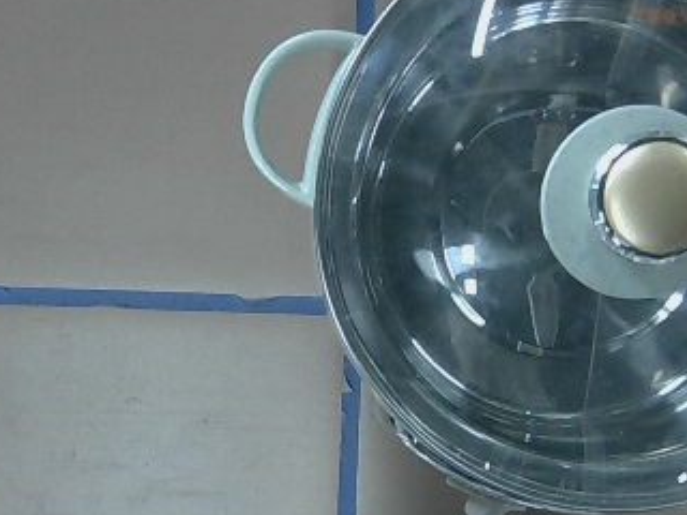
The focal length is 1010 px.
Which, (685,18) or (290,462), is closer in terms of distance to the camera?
(685,18)

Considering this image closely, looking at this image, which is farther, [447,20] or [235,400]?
[235,400]

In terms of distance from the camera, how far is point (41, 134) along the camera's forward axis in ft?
1.757

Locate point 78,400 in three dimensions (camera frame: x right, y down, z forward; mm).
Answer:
(-143, 77, 537)

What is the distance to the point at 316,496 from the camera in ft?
1.759

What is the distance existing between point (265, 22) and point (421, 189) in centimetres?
16.0

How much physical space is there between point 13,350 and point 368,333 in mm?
231

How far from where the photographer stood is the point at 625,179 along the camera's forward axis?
336mm

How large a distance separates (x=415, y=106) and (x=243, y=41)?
153 millimetres

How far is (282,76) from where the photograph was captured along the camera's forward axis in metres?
0.533

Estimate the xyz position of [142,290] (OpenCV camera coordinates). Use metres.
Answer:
(-0.107, 0.018, 0.536)

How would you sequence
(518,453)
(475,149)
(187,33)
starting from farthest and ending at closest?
(187,33) > (475,149) > (518,453)

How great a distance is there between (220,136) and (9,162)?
0.370 feet

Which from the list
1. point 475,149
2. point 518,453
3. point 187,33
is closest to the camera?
point 518,453

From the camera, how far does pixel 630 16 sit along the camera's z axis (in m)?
0.414

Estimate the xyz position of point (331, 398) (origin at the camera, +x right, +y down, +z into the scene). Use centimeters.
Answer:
(-0.6, 7.6, 53.5)

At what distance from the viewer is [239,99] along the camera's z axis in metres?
0.534

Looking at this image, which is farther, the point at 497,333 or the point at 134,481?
the point at 134,481

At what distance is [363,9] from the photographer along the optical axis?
0.532 metres

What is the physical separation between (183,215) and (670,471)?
0.907 feet

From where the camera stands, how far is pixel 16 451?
53.8 centimetres

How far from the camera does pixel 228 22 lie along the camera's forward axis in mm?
534

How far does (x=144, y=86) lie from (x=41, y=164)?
69mm
